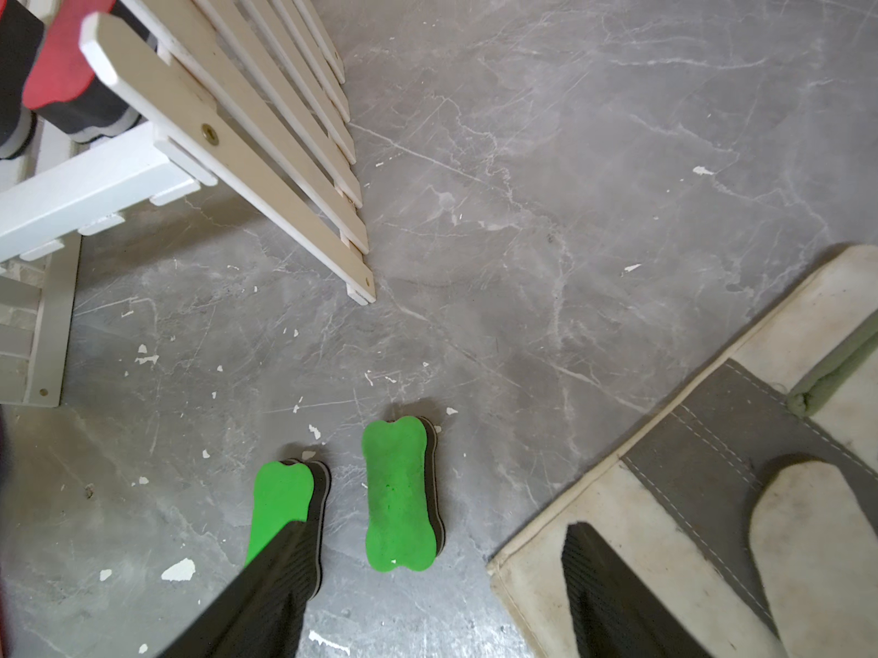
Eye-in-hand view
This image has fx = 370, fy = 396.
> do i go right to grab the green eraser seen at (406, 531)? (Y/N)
N
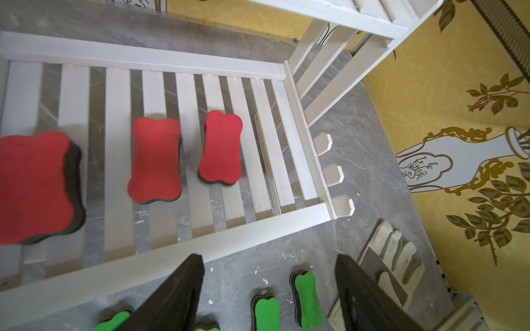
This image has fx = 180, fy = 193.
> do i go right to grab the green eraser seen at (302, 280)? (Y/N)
Y
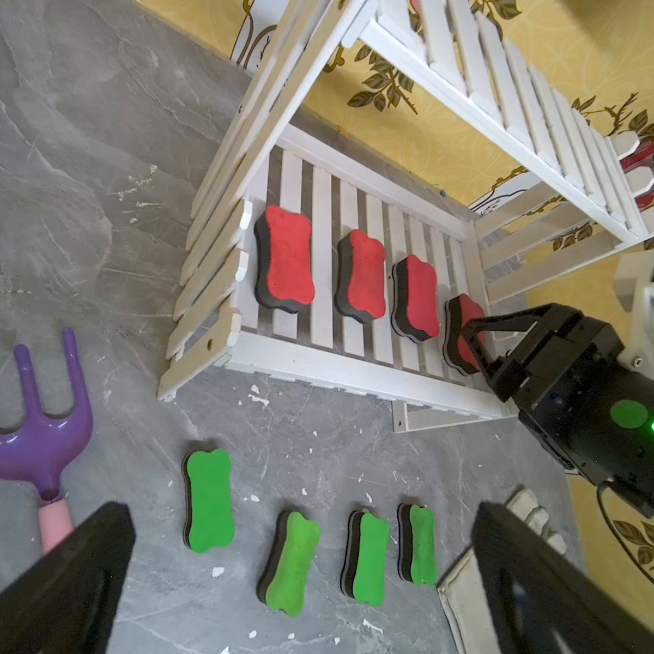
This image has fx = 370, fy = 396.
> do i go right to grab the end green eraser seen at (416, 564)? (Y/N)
Y
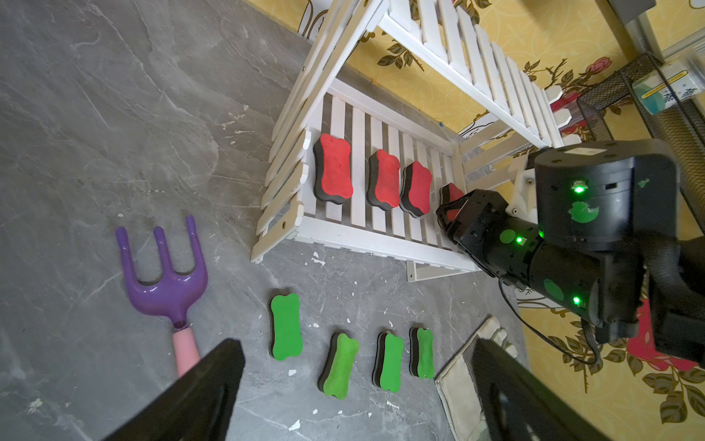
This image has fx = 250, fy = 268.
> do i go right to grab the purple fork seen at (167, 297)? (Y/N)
N
